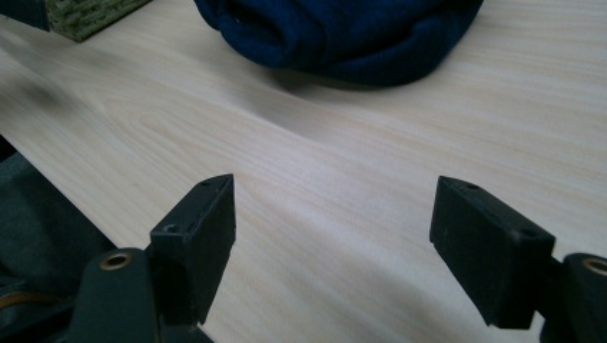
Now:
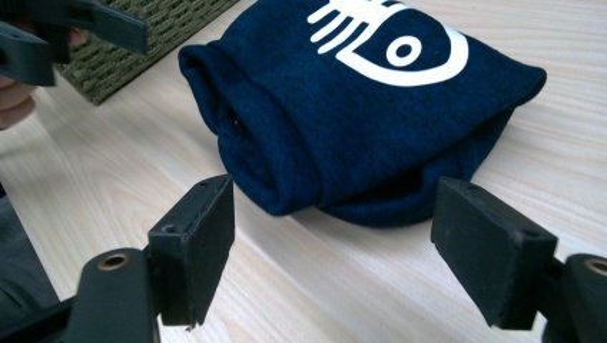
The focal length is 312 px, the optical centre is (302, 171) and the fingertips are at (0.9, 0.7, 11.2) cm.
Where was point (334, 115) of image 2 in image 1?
out of view
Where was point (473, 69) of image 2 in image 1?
out of view
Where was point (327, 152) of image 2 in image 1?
[328, 9]
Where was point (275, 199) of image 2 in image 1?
[283, 46]
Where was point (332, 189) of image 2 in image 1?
[335, 38]
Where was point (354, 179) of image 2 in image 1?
[353, 32]
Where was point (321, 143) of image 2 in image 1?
[322, 4]
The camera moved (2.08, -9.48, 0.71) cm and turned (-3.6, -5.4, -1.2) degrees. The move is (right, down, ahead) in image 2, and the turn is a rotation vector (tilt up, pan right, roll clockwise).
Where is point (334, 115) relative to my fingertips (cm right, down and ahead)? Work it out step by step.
In image 1: out of view, so can't triangulate
Depth ≈ 17.3 cm
Right of the camera = (x - centre x) × depth / focal length = (334 - 302) × 17.3 / 312 = 1.8 cm
Down from the camera = (y - centre y) × depth / focal length = (115 - 171) × 17.3 / 312 = -3.1 cm
From the fingertips = (right, down, depth) - fingertips = (1.8, -3.1, 17.3) - (0.9, 0.7, 11.2) = (0.9, -3.8, 6.1) cm
Would closing now pinch that exact spot? no
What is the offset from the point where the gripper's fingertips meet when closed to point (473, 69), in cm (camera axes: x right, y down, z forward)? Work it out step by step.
In image 1: out of view, so can't triangulate
Depth ≈ 16.6 cm
Right of the camera = (x - centre x) × depth / focal length = (473 - 302) × 16.6 / 312 = 9.1 cm
Down from the camera = (y - centre y) × depth / focal length = (69 - 171) × 16.6 / 312 = -5.4 cm
From the fingertips = (right, down, depth) - fingertips = (9.1, -5.4, 16.6) - (0.9, 0.7, 11.2) = (8.2, -6.1, 5.4) cm
Would closing now pinch that exact spot? no
